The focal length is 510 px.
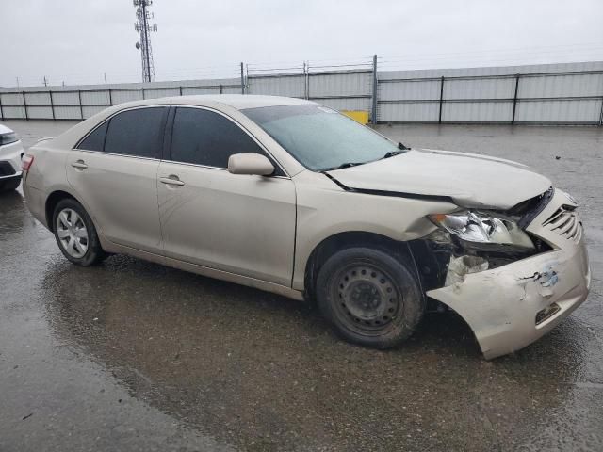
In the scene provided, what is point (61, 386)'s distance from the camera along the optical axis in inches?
114

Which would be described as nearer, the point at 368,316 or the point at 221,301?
the point at 368,316

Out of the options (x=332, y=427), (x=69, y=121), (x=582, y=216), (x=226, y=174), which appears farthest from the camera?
(x=69, y=121)

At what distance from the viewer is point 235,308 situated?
3.89 meters

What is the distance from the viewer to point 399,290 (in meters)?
3.05

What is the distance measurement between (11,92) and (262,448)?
36.3 metres

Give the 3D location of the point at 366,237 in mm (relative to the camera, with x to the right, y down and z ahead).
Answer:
(409, 74, 3172)

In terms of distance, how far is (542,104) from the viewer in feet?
66.0

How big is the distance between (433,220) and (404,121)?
20301 millimetres

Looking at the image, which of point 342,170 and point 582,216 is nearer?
point 342,170

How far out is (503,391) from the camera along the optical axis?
278 cm

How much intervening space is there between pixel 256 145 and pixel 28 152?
9.46 feet

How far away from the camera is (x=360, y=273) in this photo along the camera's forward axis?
3.18m

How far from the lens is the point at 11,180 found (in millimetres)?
8461

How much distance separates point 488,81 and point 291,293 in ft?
65.2

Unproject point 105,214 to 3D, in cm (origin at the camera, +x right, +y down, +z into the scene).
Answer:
(-168, -10, 438)

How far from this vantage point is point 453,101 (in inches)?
842

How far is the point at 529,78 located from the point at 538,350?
19.7 metres

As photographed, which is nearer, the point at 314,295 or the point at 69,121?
the point at 314,295

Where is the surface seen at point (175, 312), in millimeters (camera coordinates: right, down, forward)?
(-955, 654, 3855)

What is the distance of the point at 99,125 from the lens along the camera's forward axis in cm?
456

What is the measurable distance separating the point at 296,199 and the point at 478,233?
1.13 metres

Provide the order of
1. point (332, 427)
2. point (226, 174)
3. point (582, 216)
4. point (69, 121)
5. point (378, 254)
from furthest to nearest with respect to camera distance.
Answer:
point (69, 121) > point (582, 216) > point (226, 174) > point (378, 254) > point (332, 427)
